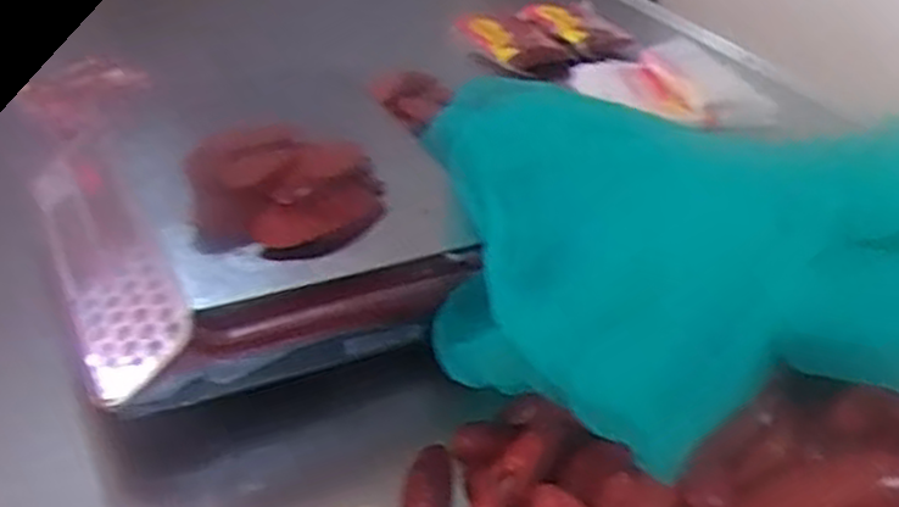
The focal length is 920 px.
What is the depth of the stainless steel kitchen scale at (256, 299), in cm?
74.3
